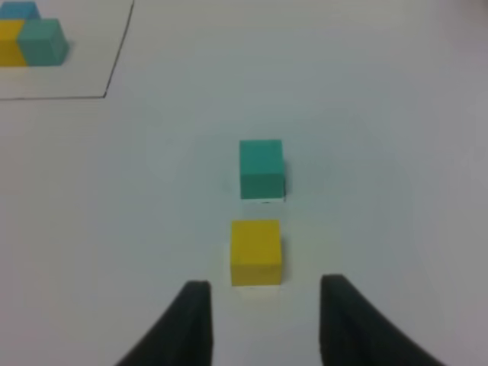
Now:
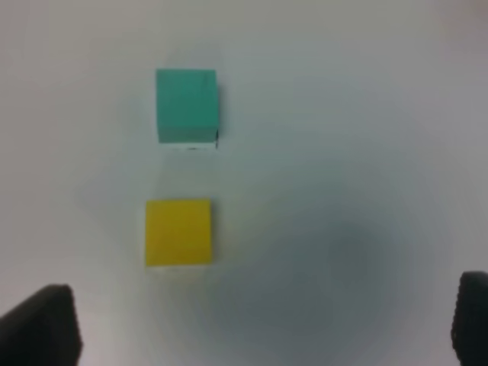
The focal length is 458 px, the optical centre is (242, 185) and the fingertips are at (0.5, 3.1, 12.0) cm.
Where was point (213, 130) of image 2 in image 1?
[280, 179]
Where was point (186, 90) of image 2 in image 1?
[260, 152]
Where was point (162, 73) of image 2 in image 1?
[243, 143]
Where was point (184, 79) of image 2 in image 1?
[259, 146]
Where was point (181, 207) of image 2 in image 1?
[257, 224]
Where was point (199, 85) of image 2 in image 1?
[269, 149]
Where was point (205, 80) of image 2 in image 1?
[274, 146]
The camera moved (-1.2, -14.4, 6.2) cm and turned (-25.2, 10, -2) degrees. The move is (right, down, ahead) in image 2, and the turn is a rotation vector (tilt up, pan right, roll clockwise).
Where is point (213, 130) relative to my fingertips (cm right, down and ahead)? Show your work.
Match in image 1: (280, 179)
Lens distortion: small
Corrected for the turn = (280, 179) rotated by (25.2, -10, 2) degrees = (202, -38)
Disparity in y = -38 - 130 = -168 px
Pixels from centre = -38 - 185 = -223 px
Depth = (focal length * move down - pixels from centre * move ahead) / disparity = (458 * (-14.4) - (-223) * 6.2) / (-168) = (-6595.2 - (-1382.6)) / (-168) = -5212.6 / (-168) = 31.0 cm
Right of the camera = (x - centre x) * depth / focal length = (213 - 242) * 31.0 / 458 = -2.0 cm
Down from the camera = (y - centre y) * depth / focal length = (130 - 185) * 31.0 / 458 = -3.7 cm
From the fingertips = (right, down, depth) - fingertips = (-2.0, -3.7, 31.0) - (0.5, 3.1, 12.0) = (-2.5, -6.8, 19.0) cm
Between the fingers? no
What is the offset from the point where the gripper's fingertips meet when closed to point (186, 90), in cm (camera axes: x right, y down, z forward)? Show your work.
Match in image 1: (260, 152)
Lens distortion: small
Corrected for the turn = (260, 152) rotated by (25.2, -10, 2) degrees = (180, -75)
Disparity in y = -75 - 90 = -165 px
Pixels from centre = -75 - 185 = -260 px
Depth = (focal length * move down - pixels from centre * move ahead) / disparity = (458 * (-14.4) - (-260) * 6.2) / (-165) = (-6595.2 - (-1612)) / (-165) = -4983.2 / (-165) = 30.2 cm
Right of the camera = (x - centre x) * depth / focal length = (186 - 242) * 30.2 / 458 = -3.7 cm
Down from the camera = (y - centre y) * depth / focal length = (90 - 185) * 30.2 / 458 = -6.3 cm
From the fingertips = (right, down, depth) - fingertips = (-3.7, -6.3, 30.2) - (0.5, 3.1, 12.0) = (-4.2, -9.4, 18.2) cm
Between the fingers? no
